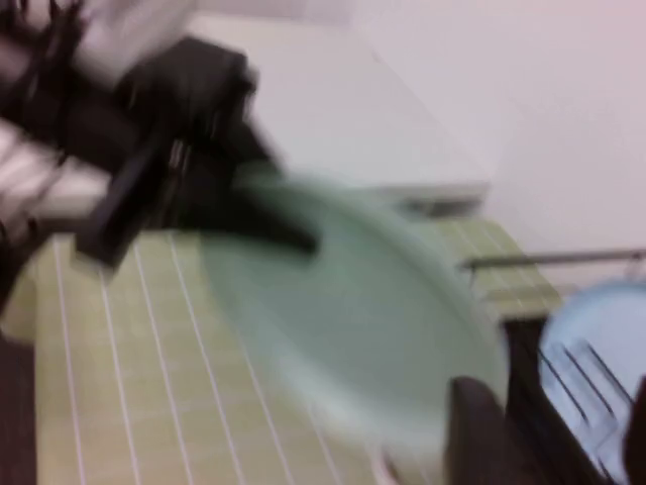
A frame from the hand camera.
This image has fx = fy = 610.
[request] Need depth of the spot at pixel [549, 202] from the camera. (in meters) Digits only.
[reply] 0.833
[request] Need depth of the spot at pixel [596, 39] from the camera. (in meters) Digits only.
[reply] 0.729
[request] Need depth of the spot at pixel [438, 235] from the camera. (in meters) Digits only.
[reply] 0.788
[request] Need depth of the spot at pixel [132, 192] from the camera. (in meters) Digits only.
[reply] 0.265
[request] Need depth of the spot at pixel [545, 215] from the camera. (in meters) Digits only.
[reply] 0.842
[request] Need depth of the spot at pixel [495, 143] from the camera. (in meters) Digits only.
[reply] 0.907
